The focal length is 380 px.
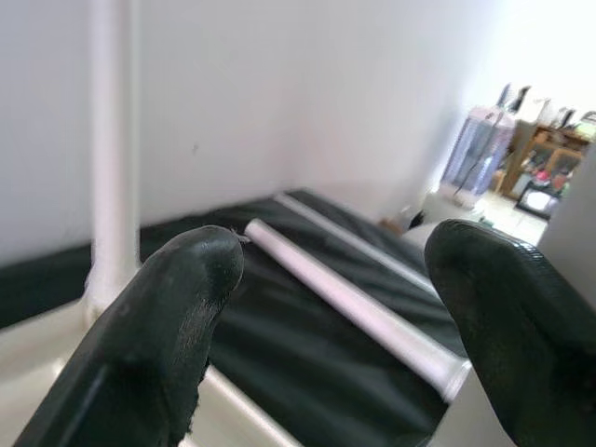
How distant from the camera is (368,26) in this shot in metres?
0.85

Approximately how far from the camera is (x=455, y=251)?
0.283ft

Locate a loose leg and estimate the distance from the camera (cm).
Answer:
[353,311], 57.6 cm

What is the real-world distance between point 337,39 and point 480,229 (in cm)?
81.6

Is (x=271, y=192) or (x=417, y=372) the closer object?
(x=417, y=372)

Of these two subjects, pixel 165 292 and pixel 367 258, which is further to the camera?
pixel 367 258

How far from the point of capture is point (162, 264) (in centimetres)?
7.1

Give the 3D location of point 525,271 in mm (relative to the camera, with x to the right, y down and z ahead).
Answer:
(41, 9, 68)

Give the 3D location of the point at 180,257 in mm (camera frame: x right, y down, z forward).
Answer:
(-24, 7, 74)

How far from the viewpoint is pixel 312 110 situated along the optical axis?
0.85 m

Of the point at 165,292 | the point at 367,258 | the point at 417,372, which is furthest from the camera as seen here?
the point at 367,258

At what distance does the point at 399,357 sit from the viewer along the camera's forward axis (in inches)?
20.40

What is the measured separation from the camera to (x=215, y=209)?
777 millimetres

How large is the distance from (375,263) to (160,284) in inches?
29.98

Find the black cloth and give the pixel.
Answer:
(279, 362)

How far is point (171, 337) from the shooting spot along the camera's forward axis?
0.203 feet

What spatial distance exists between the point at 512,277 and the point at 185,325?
2.37 inches

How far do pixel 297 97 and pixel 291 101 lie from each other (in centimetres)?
1.6

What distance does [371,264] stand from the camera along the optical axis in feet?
2.61
